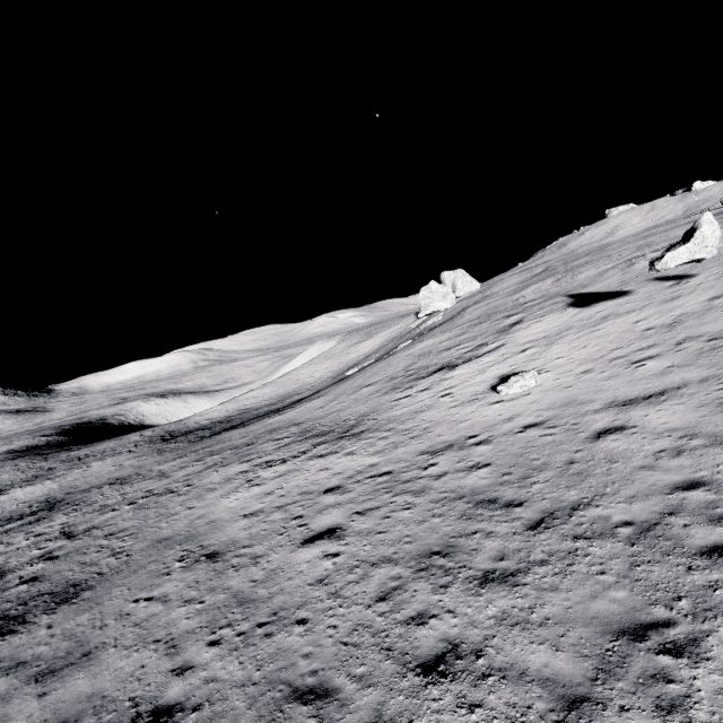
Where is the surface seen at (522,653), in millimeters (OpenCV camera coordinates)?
(2775, 5033, 6230)

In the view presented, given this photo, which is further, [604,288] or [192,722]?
[604,288]

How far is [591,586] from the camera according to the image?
22.7 ft

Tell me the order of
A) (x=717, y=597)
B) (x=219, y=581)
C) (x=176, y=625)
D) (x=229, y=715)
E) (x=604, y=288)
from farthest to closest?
(x=604, y=288), (x=219, y=581), (x=176, y=625), (x=229, y=715), (x=717, y=597)

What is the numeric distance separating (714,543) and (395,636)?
6407 millimetres

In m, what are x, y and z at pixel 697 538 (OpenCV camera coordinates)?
(6.60, 3.47, 7.10)

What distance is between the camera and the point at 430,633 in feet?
23.7

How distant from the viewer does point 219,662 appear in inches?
328

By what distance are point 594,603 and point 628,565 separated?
3.82ft

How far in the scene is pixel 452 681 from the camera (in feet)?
20.4

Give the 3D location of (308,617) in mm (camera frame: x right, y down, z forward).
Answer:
(-1275, 6210, 8773)

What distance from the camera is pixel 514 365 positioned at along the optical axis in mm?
20344

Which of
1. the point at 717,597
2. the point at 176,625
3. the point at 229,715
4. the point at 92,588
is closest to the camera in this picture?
the point at 717,597

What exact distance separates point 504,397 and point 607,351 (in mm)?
5204

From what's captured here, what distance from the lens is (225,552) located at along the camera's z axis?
13195 mm

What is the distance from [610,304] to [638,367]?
10.4 metres

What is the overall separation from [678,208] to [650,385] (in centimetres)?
9351

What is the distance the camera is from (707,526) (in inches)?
285

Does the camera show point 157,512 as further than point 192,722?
Yes

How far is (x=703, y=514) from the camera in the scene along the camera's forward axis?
7523 mm

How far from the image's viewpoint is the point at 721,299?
54.7 ft

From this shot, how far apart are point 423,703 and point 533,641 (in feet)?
7.14

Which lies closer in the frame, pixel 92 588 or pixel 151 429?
pixel 92 588
